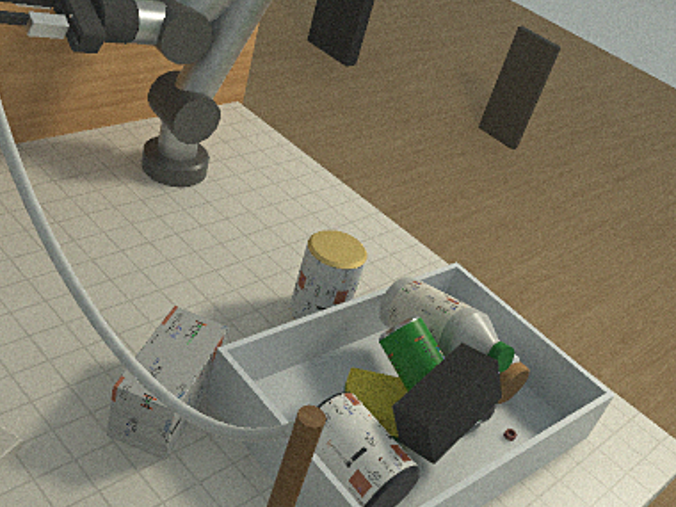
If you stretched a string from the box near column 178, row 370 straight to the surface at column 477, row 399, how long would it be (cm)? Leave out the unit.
30.2
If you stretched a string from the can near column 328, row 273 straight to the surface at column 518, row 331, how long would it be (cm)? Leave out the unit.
25.5
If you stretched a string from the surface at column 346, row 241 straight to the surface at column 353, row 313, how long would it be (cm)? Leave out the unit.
9.0
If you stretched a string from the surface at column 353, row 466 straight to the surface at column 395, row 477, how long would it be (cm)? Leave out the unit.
4.2
